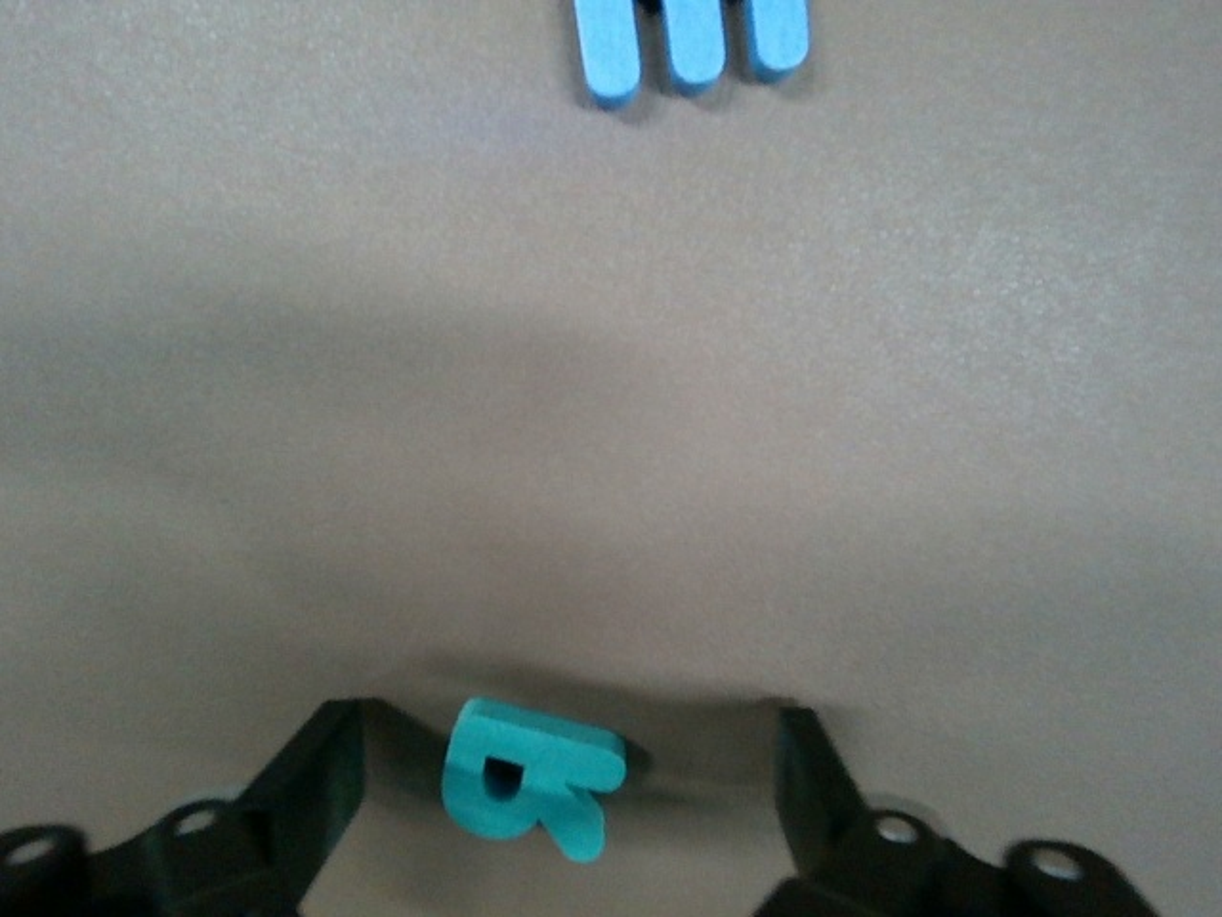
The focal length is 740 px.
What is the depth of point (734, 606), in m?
0.14
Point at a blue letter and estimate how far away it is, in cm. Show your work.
Pixel: (524, 768)
Edge pixels: (447, 758), (590, 795)
Size in the image = sqrt((590 - 447)^2 + (795 - 758)^2) = 148 px
True size: about 2.8 cm
Distance = focal length * true size / size in the image = 740 * 2.8 / 148 = 14.0 cm
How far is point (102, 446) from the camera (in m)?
0.14
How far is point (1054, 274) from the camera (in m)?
0.13
